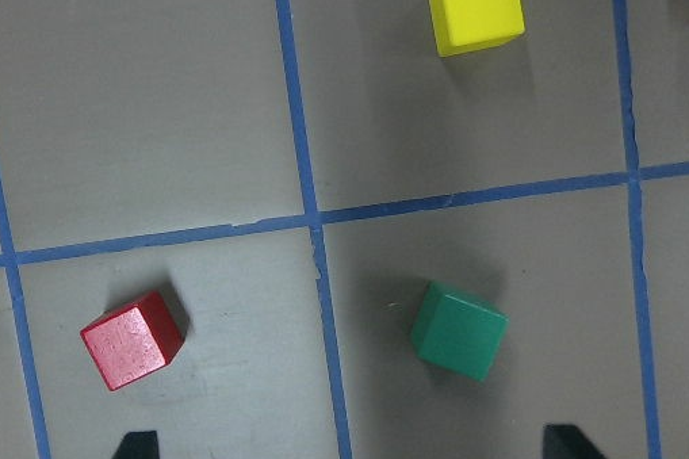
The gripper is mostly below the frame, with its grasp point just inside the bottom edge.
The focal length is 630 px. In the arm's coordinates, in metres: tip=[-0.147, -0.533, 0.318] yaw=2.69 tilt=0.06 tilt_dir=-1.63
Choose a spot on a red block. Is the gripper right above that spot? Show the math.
Red block: at (136, 339)
Spot straight below the gripper: (327, 267)
Error right in the picture ≈ -0.136 m
Error up in the picture ≈ -0.042 m
Picture right, in the arm's axes = (cos(yaw), sin(yaw)) = (cos(2.69), sin(2.69)) = (-0.900, 0.436)
Picture up, in the arm's axes = (-sin(yaw), cos(yaw)) = (-0.436, -0.900)
Move = error right · picture right + error up · picture up = -0.136 · (-0.900, 0.436) + (-0.042) · (-0.436, -0.900) = (0.141, -0.021) m
Target = tip + move = (-0.147, -0.533) + (0.141, -0.021) = (-0.006, -0.554) m
Distance to move = √(0.141² + (-0.021)²) = 0.143 m
Lined up (within 0.02 m)? 0.143 ≥ 0.02, so no
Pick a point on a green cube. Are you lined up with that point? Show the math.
Green cube: at (458, 332)
Spot straight below the gripper: (327, 267)
Error right in the picture ≈ 0.089 m
Error up in the picture ≈ -0.039 m
Picture right, in the arm's axes = (cos(yaw), sin(yaw)) = (cos(2.69), sin(2.69)) = (-0.900, 0.436)
Picture up, in the arm's axes = (-sin(yaw), cos(yaw)) = (-0.436, -0.900)
Move = error right · picture right + error up · picture up = 0.089 · (-0.900, 0.436) + (-0.039) · (-0.436, -0.900) = (-0.063, 0.074) m
Target = tip + move = (-0.147, -0.533) + (-0.063, 0.074) = (-0.210, -0.459) m
Distance to move = √((-0.063)² + 0.074²) = 0.097 m
Lined up (within 0.02 m)? 0.097 ≥ 0.02, so no
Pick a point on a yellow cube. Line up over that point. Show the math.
Yellow cube: at (475, 4)
Spot straight below the gripper: (327, 267)
Error right in the picture ≈ 0.101 m
Error up in the picture ≈ 0.182 m
Picture right, in the arm's axes = (cos(yaw), sin(yaw)) = (cos(2.69), sin(2.69)) = (-0.900, 0.436)
Picture up, in the arm's axes = (-sin(yaw), cos(yaw)) = (-0.436, -0.900)
Move = error right · picture right + error up · picture up = 0.101 · (-0.900, 0.436) + 0.182 · (-0.436, -0.900) = (-0.170, -0.120) m
Target = tip + move = (-0.147, -0.533) + (-0.170, -0.120) = (-0.317, -0.653) m
Distance to move = √((-0.170)² + (-0.120)²) = 0.208 m
Lined up before the move (within 0.02 m)? 0.208 ≥ 0.02, so no
